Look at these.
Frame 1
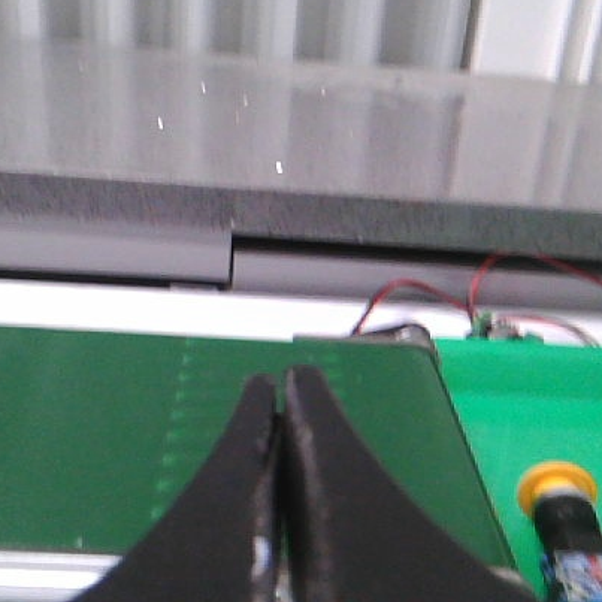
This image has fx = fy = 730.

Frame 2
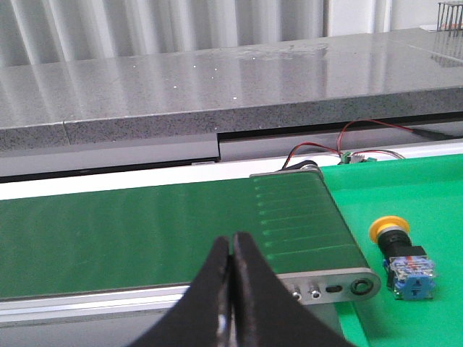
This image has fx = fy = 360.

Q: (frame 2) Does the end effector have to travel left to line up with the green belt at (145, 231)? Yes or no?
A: Yes
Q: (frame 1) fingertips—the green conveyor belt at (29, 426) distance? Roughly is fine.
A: Approximately 23 cm
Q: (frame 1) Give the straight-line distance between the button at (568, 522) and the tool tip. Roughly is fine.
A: Approximately 28 cm
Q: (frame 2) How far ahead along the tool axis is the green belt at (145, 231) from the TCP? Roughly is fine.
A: Approximately 18 cm
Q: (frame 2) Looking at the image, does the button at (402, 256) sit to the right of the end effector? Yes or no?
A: Yes
